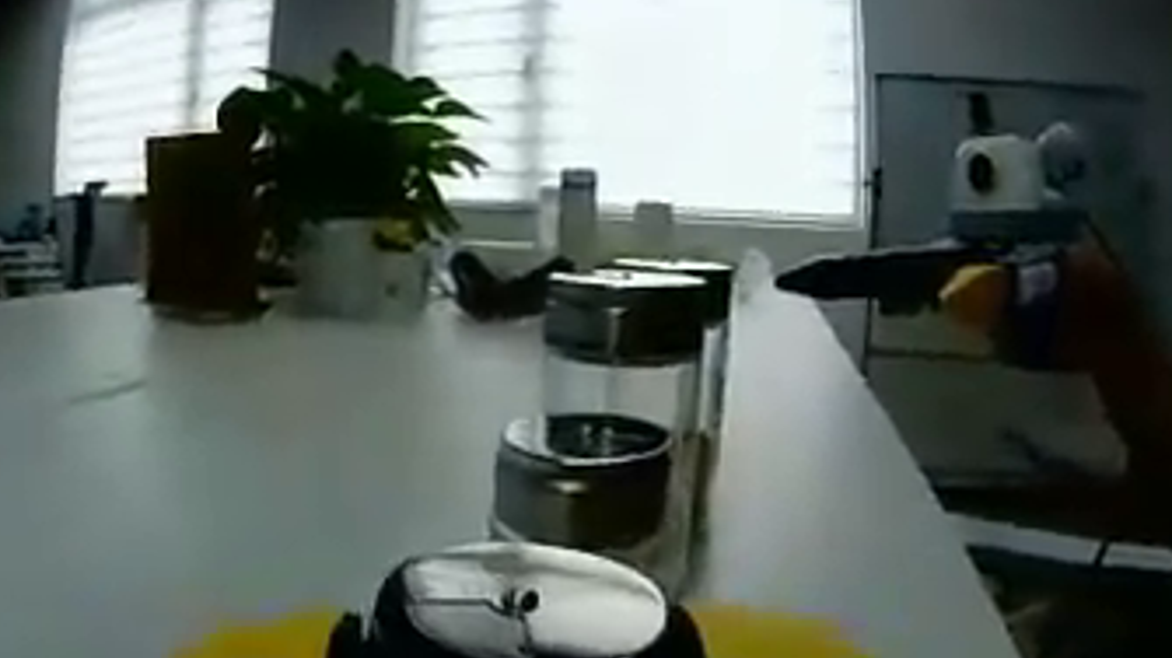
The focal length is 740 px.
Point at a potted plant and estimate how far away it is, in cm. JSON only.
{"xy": [351, 155], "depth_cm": 97.9}
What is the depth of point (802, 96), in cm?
229.3
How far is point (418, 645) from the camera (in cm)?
9.1
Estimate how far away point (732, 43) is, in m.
2.367
